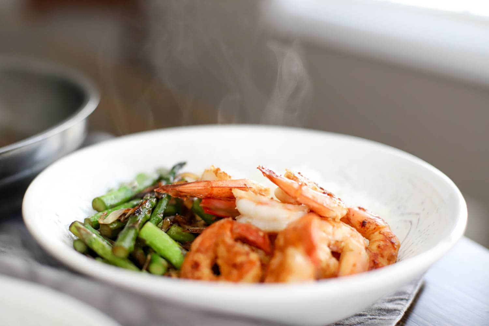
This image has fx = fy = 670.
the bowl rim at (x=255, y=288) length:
172 millimetres
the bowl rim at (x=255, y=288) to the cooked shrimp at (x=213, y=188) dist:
91 millimetres
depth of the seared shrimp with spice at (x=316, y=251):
299 millimetres
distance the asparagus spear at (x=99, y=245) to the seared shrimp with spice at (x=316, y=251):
106 millimetres
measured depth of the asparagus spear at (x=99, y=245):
327 millimetres
